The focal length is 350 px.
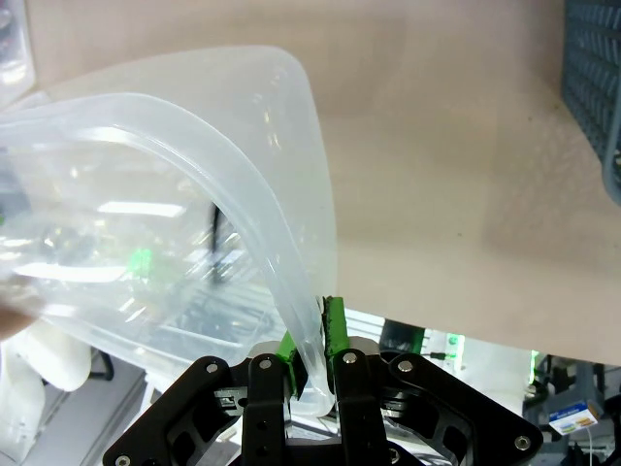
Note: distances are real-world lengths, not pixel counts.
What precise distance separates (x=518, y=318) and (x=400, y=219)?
18.9 centimetres

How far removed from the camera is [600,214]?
0.24m

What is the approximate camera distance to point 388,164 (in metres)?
0.30

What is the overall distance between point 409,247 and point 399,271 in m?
0.04

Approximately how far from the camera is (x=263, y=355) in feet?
0.38

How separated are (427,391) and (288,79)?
0.26 meters

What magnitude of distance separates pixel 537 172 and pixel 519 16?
0.13 metres

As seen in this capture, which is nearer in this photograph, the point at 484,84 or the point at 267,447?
the point at 267,447

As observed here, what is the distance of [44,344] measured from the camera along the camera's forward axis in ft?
1.70

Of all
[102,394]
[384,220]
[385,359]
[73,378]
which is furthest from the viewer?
[102,394]

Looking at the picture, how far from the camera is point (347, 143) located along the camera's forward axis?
298 mm

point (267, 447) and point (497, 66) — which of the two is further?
point (497, 66)

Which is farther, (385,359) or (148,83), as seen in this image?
(148,83)

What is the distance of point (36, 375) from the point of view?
0.53m

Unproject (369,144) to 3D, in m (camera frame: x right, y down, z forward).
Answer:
(0.050, -0.082, 0.292)

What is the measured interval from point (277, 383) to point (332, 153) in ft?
0.80

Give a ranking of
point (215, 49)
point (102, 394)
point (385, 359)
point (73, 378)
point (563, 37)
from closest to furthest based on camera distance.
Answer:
point (385, 359), point (563, 37), point (215, 49), point (73, 378), point (102, 394)

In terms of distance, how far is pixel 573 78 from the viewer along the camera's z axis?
170 millimetres

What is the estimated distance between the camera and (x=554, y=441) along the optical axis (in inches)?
60.35

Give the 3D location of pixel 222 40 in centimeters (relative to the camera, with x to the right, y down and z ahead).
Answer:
(-7.9, -17.8, 27.2)

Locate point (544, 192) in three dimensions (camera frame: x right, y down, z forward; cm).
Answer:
(20.2, -4.1, 25.6)

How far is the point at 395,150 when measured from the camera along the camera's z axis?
28.8 centimetres

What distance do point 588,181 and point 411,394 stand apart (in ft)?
0.86
